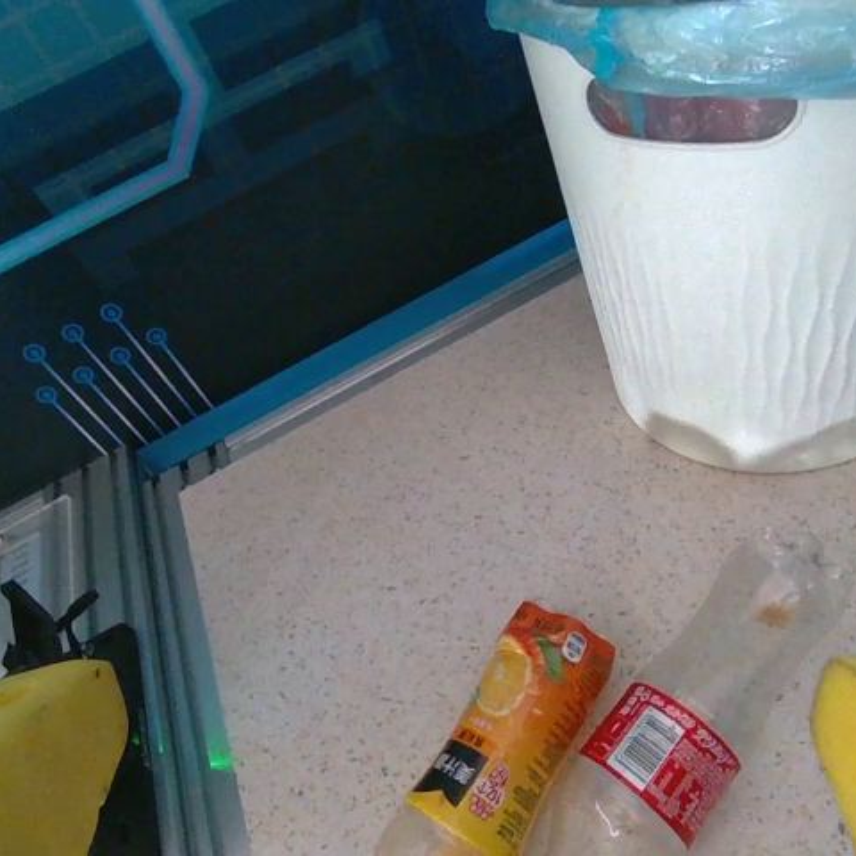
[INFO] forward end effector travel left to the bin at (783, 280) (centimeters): 26
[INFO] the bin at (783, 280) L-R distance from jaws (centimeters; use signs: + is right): +15
